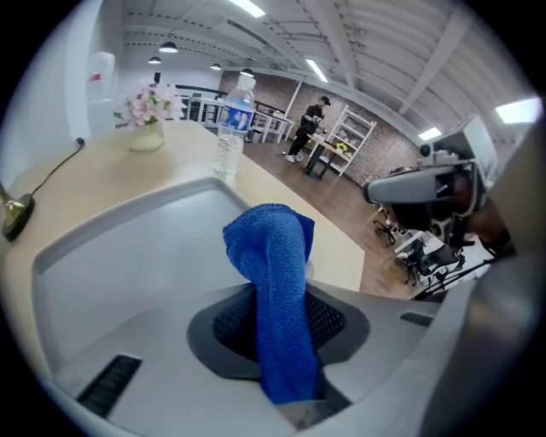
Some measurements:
Input: Depth of point (359, 226) from the viewer? Use feet.
Output: Point (359, 226) lies at roughly 7.1 feet from the camera.
Input: Point (355, 113) further away than point (204, 259)?
Output: yes
Input: So is point (238, 101) further from the camera than 0.43 feet, would you say?
Output: yes
Input: Answer this for the image: point (291, 289) closer to the camera than point (363, 125)?
Output: yes
Input: Report the depth value at point (282, 152). Use feet.
Output: The range from the camera to point (282, 152) is 11.1 feet.
Input: What's the distance between point (291, 289) and point (204, 259)? Use feet.
Output: The Euclidean distance from point (291, 289) to point (204, 259) measures 0.4 feet.
Input: Roughly how far is point (363, 125) from point (282, 152) in the actual scene? Use feet.
Output: The segment joining point (363, 125) and point (282, 152) has a length of 9.7 feet.
Input: Judging from the image, how far is point (355, 113) from point (238, 101)? Use feet.
Output: Point (355, 113) and point (238, 101) sit about 16.9 feet from each other.
